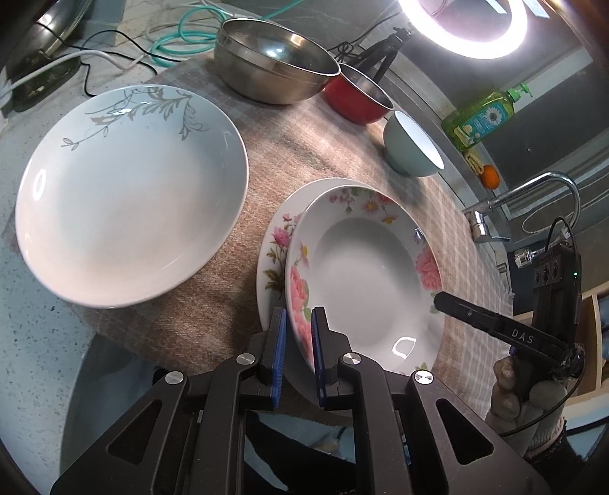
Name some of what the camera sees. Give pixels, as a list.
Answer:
- speckled counter [27, 343]

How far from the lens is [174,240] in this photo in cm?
14.0

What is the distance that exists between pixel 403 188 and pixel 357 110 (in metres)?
0.13

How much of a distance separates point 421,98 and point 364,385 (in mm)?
695

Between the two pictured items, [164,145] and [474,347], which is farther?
[474,347]

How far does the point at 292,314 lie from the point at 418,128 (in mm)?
364

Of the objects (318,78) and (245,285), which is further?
(318,78)

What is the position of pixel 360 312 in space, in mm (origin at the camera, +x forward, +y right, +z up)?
(185, 50, -49)

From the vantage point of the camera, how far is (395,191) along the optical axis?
0.951 feet

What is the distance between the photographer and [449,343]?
0.26 metres

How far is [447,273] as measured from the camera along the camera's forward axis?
0.997ft

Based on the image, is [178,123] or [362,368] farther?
[178,123]

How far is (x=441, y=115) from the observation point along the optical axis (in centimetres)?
48.6

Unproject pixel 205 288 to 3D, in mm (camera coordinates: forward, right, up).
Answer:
(146, -63, -23)

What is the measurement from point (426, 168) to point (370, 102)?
116 mm

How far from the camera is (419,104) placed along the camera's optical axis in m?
0.43

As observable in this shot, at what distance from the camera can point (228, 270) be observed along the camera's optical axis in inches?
6.16

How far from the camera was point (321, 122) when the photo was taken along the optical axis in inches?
10.30
